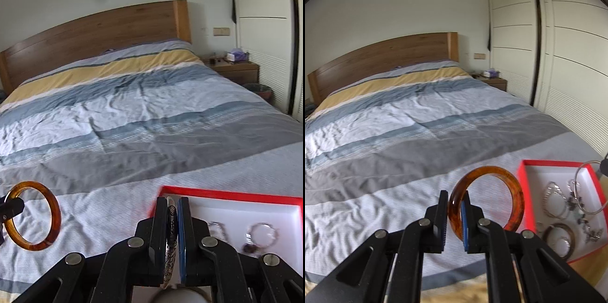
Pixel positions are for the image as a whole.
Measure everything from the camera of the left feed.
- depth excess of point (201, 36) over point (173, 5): 0.2 meters
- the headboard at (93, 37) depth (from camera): 1.5 meters
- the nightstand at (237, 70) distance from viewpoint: 1.4 meters
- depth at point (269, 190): 0.3 meters
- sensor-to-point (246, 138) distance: 0.4 meters
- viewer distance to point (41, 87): 1.2 meters
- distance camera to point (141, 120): 0.6 meters
